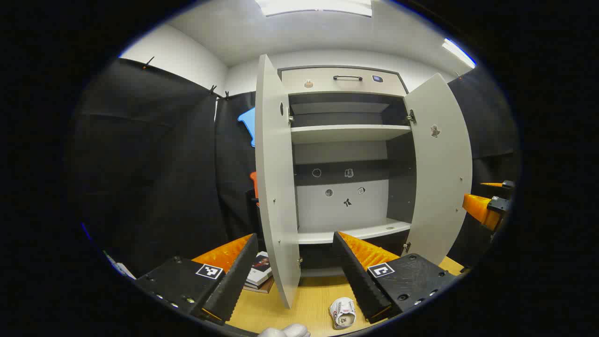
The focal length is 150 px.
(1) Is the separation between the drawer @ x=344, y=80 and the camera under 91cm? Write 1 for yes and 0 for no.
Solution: 1
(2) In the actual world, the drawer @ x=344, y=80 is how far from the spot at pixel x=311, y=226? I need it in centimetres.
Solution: 73.8cm
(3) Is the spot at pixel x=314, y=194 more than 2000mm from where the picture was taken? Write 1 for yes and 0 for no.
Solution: 0
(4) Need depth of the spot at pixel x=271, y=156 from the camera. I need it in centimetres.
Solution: 26.3cm
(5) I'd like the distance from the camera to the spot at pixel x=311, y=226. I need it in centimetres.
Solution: 68.0cm
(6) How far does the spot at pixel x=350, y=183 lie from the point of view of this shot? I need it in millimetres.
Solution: 681mm
